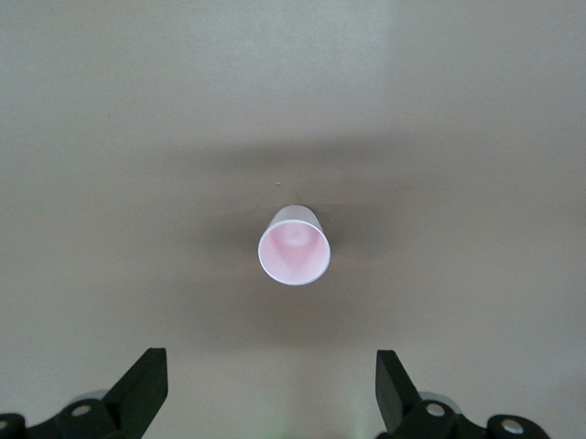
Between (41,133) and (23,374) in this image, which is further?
(23,374)

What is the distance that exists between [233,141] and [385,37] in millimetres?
199

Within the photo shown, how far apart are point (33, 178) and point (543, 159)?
616 mm

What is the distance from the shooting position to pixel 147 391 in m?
0.130

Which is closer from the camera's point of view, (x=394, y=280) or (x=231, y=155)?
(x=231, y=155)

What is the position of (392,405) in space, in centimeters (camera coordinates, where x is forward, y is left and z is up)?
(12.4, -3.4, -6.4)

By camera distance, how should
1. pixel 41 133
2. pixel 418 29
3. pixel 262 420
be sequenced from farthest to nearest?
pixel 262 420 > pixel 41 133 > pixel 418 29

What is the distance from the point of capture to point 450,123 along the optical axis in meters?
0.405

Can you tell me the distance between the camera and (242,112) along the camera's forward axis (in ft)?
1.315

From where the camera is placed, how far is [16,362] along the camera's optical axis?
52.9 cm

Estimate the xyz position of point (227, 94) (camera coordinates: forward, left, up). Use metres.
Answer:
(0.394, 0.076, 0.144)

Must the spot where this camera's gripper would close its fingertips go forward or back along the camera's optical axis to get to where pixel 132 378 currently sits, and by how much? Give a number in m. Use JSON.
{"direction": "back", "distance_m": 0.041}

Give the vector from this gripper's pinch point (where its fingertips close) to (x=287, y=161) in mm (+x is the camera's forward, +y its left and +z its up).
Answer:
(257, -1, 136)

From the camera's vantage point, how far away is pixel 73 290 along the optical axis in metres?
0.484

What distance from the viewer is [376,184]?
432 millimetres

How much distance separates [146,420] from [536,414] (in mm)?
669

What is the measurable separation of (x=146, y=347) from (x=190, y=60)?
15.75 inches

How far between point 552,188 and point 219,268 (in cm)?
43.3

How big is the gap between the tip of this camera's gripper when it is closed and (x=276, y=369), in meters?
0.403

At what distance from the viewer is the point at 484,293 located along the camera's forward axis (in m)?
0.487

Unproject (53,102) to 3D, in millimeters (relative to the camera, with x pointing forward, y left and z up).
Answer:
(396, 273, 136)

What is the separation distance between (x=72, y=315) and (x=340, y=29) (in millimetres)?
511

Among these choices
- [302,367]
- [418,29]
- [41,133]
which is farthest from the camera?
[302,367]

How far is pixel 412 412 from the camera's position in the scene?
0.344ft

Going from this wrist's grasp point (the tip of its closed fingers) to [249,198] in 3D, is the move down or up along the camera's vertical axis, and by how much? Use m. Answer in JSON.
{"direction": "up", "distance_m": 0.093}

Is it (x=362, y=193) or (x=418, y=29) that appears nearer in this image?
(x=418, y=29)

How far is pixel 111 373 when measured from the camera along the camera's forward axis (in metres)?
0.538
